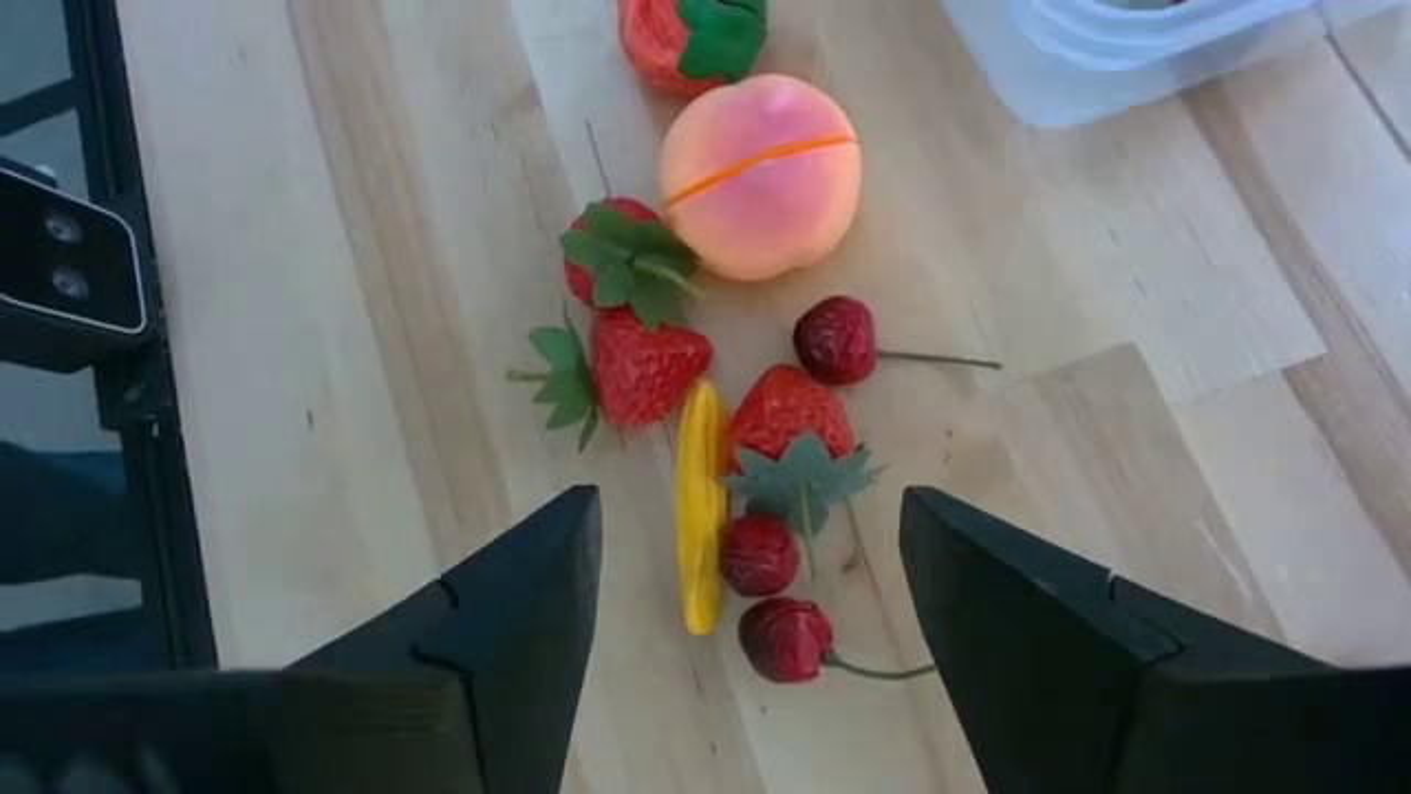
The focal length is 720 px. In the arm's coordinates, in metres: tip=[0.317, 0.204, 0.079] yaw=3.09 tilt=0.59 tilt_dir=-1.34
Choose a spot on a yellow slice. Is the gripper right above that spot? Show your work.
Yellow slice: at (702, 499)
Spot straight below the gripper: (799, 529)
Offset right in the picture: about -0.025 m
Offset up in the picture: about 0.008 m
Picture right, in the arm's axes = (cos(yaw), sin(yaw)) = (cos(3.09), sin(3.09)) = (-0.999, 0.052)
Picture up, in the arm's axes = (-sin(yaw), cos(yaw)) = (-0.052, -0.999)
Move = offset right * picture right + offset up * picture up = -0.025 * (-0.999, 0.052) + 0.008 * (-0.052, -0.999) = (0.025, -0.009) m
Goal = tip + move = (0.317, 0.204) + (0.025, -0.009) = (0.342, 0.195) m
Length of the move = sqrt(0.025^2 + (-0.009)^2) = 0.027 m
Lined up (within 0.02 m)? 0.027 >= 0.02, so no
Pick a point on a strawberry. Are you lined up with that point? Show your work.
Strawberry: at (644, 367)
Spot straight below the gripper: (799, 529)
Offset right in the picture: about -0.037 m
Offset up in the picture: about 0.040 m
Picture right, in the arm's axes = (cos(yaw), sin(yaw)) = (cos(3.09), sin(3.09)) = (-0.999, 0.052)
Picture up, in the arm's axes = (-sin(yaw), cos(yaw)) = (-0.052, -0.999)
Move = offset right * picture right + offset up * picture up = -0.037 * (-0.999, 0.052) + 0.040 * (-0.052, -0.999) = (0.035, -0.042) m
Goal = tip + move = (0.317, 0.204) + (0.035, -0.042) = (0.352, 0.162) m
Length of the move = sqrt(0.035^2 + (-0.042)^2) = 0.055 m
Lined up (within 0.02 m)? 0.055 >= 0.02, so no
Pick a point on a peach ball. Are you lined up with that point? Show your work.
Peach ball: at (761, 153)
Spot straight below the gripper: (799, 529)
Offset right in the picture: about -0.005 m
Offset up in the picture: about 0.087 m
Picture right, in the arm's axes = (cos(yaw), sin(yaw)) = (cos(3.09), sin(3.09)) = (-0.999, 0.052)
Picture up, in the arm's axes = (-sin(yaw), cos(yaw)) = (-0.052, -0.999)
Move = offset right * picture right + offset up * picture up = -0.005 * (-0.999, 0.052) + 0.087 * (-0.052, -0.999) = (0.000, -0.087) m
Goal = tip + move = (0.317, 0.204) + (0.000, -0.087) = (0.317, 0.117) m
Length of the move = sqrt(0.000^2 + (-0.087)^2) = 0.087 m
Lined up (within 0.02 m)? 0.087 >= 0.02, so no
